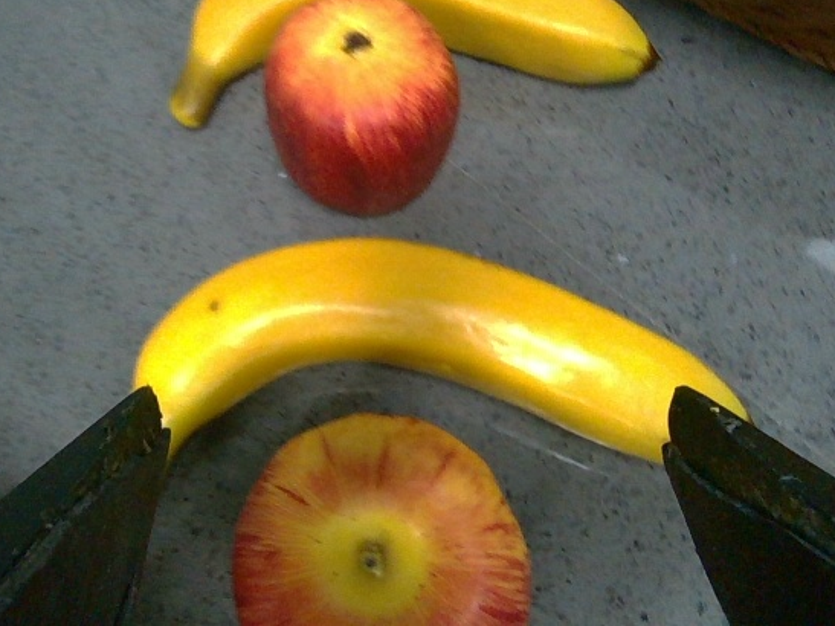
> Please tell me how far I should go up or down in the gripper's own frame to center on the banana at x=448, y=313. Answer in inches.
Shift 1.2in down.
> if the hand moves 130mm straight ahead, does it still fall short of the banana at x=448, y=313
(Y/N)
N
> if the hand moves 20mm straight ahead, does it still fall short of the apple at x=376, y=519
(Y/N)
N
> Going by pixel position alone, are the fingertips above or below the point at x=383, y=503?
The fingertips appear above the point at x=383, y=503 in the photo.
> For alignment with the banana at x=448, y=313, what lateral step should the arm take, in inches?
0.8in to the right or so.
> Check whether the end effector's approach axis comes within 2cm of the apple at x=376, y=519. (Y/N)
N
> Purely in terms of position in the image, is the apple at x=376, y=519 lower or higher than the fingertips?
In the image, the apple at x=376, y=519 appears lower than the fingertips.
